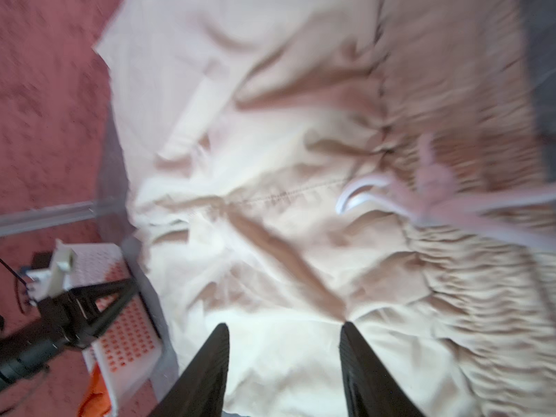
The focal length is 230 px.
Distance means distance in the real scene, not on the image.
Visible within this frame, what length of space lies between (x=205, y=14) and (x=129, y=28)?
19.7cm

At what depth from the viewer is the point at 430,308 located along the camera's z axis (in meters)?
0.132

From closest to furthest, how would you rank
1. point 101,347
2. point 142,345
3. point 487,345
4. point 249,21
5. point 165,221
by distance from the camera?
point 487,345 → point 249,21 → point 165,221 → point 101,347 → point 142,345

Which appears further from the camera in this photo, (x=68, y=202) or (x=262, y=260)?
(x=68, y=202)

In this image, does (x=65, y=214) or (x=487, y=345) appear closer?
(x=487, y=345)

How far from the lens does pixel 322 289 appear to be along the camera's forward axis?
164 millimetres

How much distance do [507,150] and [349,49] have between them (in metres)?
0.095

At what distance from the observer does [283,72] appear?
16.0 cm

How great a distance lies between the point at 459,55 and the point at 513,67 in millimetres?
21

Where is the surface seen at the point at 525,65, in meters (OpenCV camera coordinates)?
(0.105, -0.057, 0.096)

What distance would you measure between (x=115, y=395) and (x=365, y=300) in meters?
0.495

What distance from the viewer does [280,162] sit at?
0.171 metres

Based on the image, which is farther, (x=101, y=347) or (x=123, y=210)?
(x=123, y=210)

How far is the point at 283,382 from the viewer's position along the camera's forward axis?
0.776 ft

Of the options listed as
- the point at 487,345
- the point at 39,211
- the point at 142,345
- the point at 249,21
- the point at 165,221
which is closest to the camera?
the point at 487,345

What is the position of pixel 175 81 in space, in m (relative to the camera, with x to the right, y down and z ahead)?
(-0.114, -0.134, 0.263)

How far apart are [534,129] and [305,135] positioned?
0.107 m

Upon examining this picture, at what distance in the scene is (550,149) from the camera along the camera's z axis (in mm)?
96

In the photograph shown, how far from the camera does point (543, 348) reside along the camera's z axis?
0.107 meters

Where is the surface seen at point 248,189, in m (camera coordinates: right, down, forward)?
(-0.025, -0.015, 0.201)

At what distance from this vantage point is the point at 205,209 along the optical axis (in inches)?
9.78

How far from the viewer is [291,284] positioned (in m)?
0.172

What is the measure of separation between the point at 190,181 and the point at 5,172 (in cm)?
58.1
